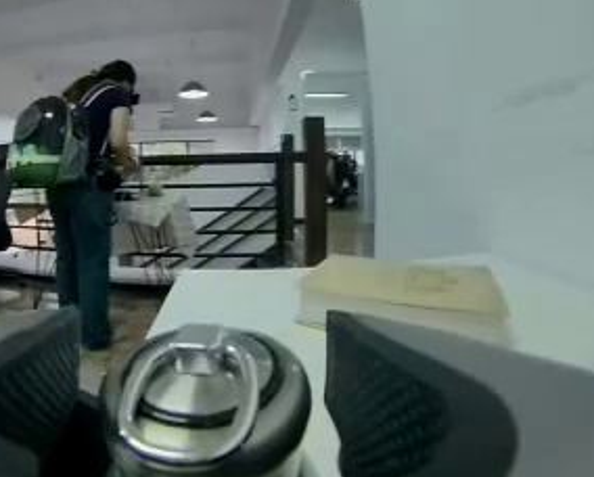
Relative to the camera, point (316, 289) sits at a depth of 0.4 m.
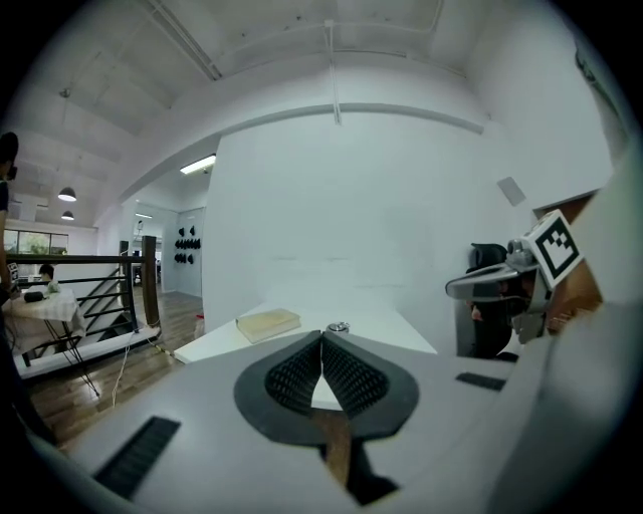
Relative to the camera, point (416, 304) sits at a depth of 0.8 m.
